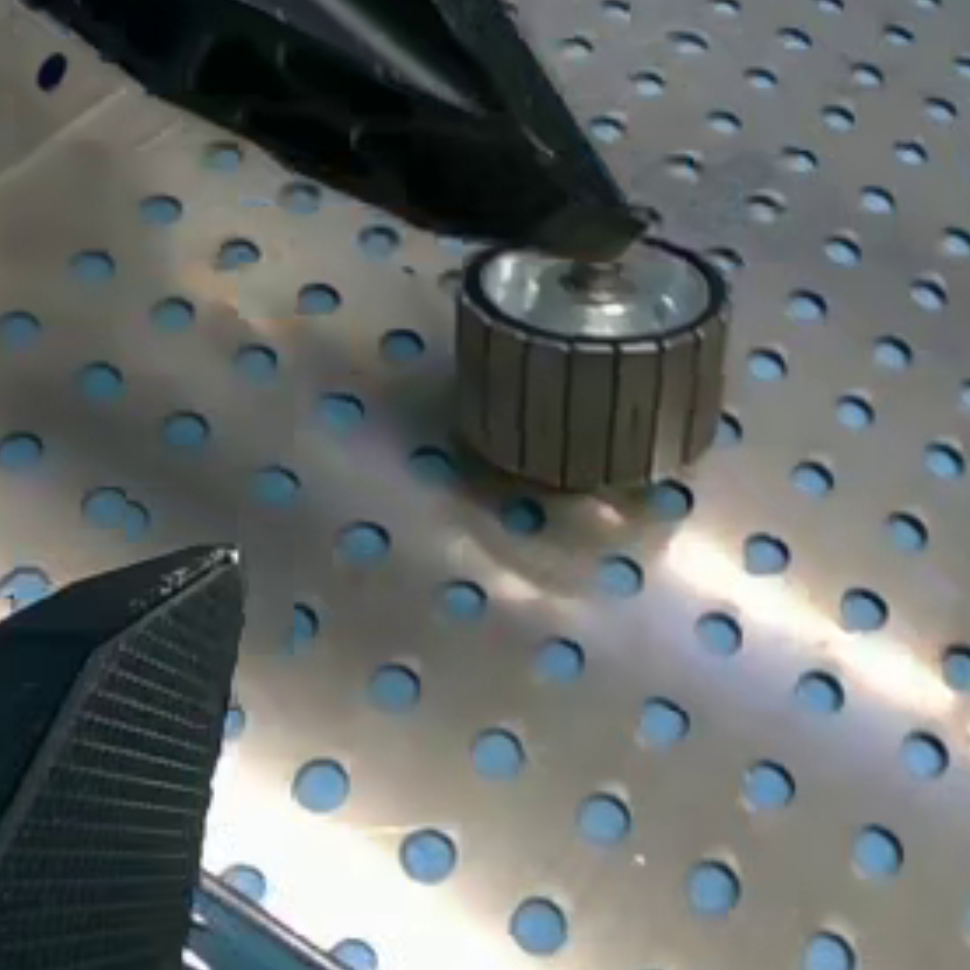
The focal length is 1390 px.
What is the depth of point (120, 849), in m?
0.078
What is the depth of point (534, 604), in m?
0.191
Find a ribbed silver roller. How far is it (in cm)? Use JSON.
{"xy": [586, 358], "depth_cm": 17.6}
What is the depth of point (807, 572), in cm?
20.1
